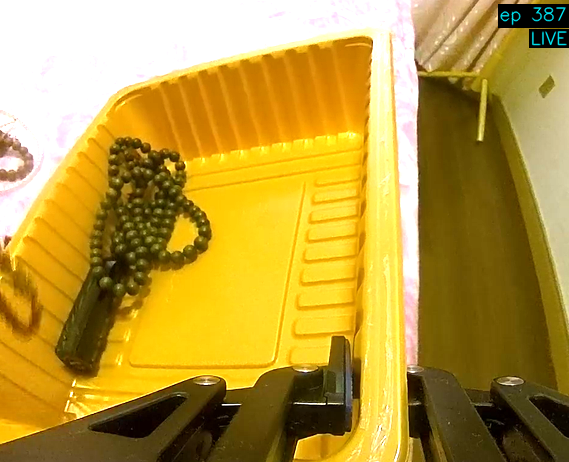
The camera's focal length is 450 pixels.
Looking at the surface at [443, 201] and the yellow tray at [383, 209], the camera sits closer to the yellow tray at [383, 209].
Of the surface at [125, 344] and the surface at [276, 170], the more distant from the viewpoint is the surface at [276, 170].
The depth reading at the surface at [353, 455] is 85 mm.
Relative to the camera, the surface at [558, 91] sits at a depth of 1517 mm.
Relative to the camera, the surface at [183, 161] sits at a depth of 330 mm.
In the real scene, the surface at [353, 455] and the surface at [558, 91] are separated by 1895 mm, point to point.
